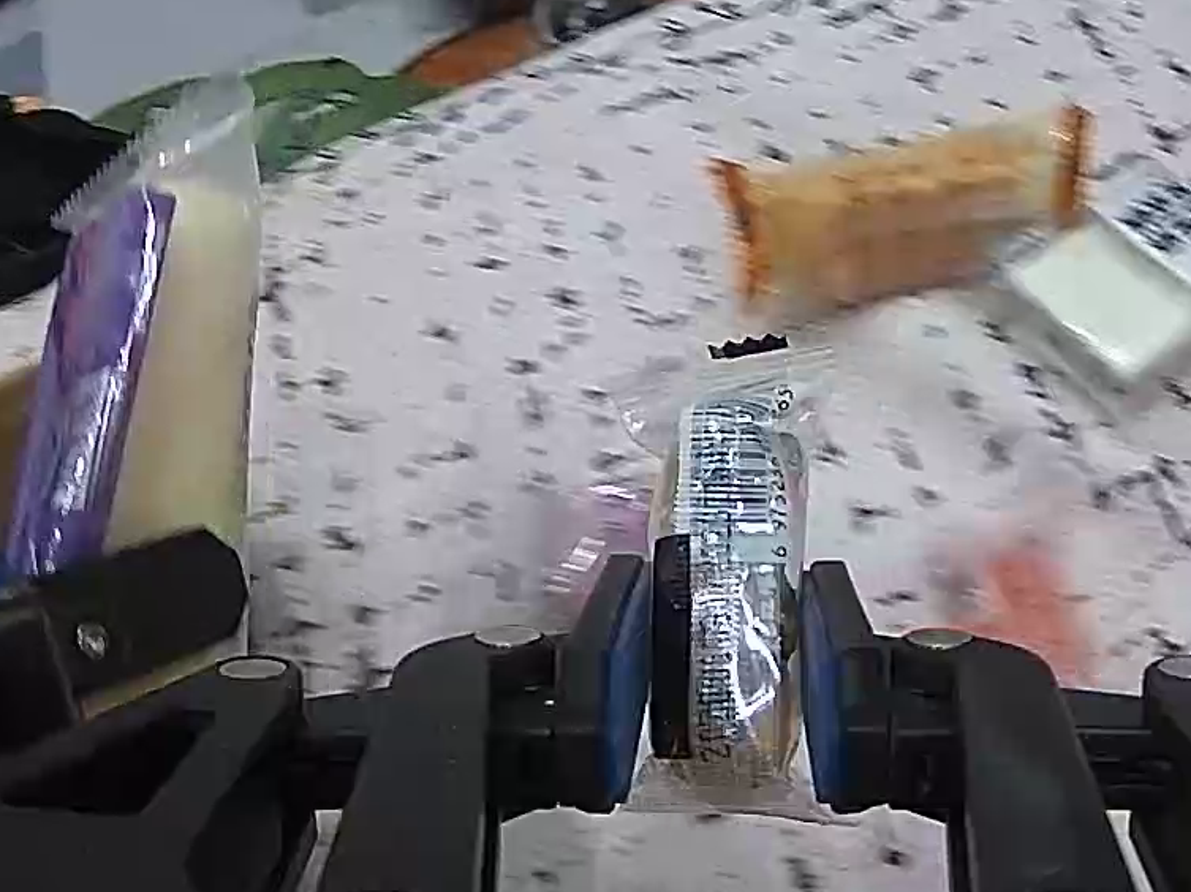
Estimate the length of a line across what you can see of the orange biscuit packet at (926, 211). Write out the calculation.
True span ≈ 9.9 cm
Opposite edges: (734, 242), (1079, 187)
Span in pixels = √((1079 - 734)² + (242 - 187)²) = 349 px
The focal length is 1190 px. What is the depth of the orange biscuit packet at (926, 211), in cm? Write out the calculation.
Distance = focal length · true span / span in pixels = 1190 · 9.9 / 349 = 33.8 cm
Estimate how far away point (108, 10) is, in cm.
147.2
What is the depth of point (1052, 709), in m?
0.085
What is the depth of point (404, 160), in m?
0.426
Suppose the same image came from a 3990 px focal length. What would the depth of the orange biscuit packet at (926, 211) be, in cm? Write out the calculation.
Distance = focal length · true span / span in pixels = 3990 · 9.9 / 349 = 113.2 cm
